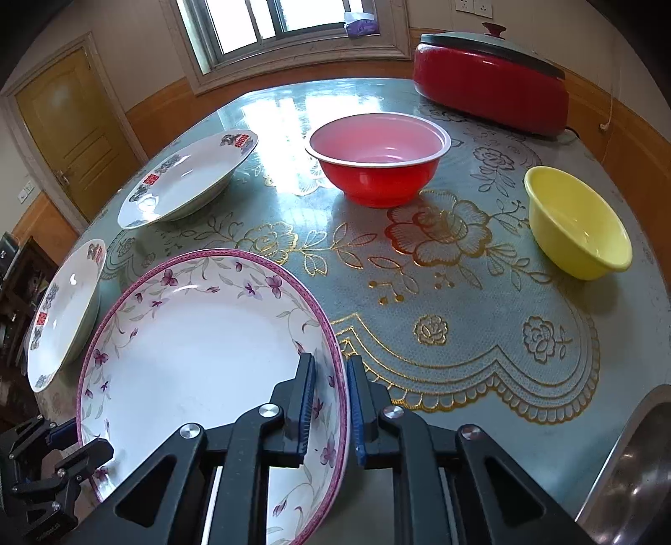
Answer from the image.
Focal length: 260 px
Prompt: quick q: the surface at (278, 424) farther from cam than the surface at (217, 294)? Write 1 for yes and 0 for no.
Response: 0

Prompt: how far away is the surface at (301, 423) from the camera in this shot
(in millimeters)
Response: 74 mm.

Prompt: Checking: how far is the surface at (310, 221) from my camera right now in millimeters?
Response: 211 mm.

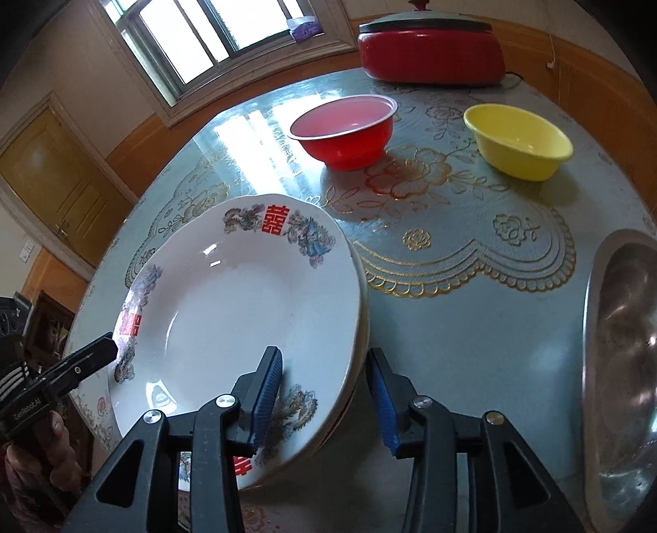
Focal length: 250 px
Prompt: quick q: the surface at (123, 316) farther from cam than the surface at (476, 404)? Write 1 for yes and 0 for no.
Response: 1

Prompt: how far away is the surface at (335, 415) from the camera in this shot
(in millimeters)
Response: 86 mm.

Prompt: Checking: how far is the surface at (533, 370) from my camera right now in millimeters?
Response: 104 mm.

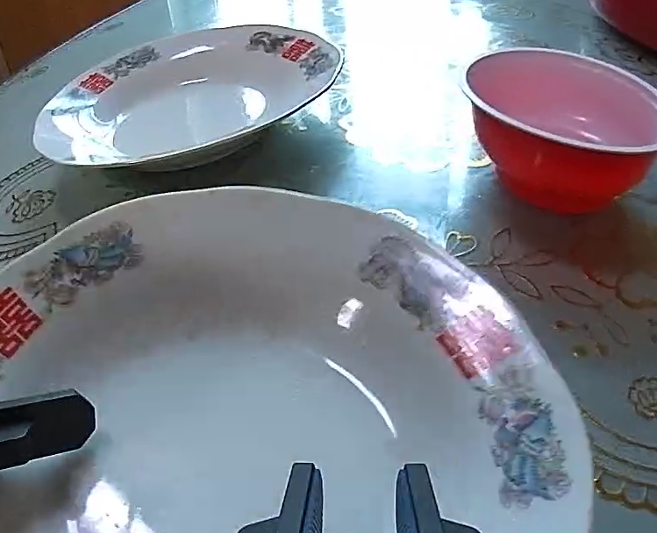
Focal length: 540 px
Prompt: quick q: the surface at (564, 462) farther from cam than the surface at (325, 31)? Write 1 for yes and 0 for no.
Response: 0

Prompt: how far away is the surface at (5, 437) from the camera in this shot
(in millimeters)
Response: 123 mm.

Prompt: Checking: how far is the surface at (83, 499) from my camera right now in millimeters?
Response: 146 mm.

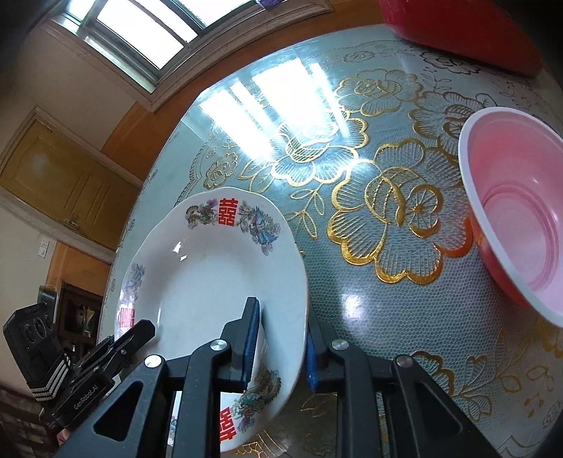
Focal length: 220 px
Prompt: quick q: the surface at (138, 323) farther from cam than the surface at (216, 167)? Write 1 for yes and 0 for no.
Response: 0

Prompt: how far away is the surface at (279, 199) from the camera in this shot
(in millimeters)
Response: 182 mm.

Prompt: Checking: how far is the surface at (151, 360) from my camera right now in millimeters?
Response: 65 mm.

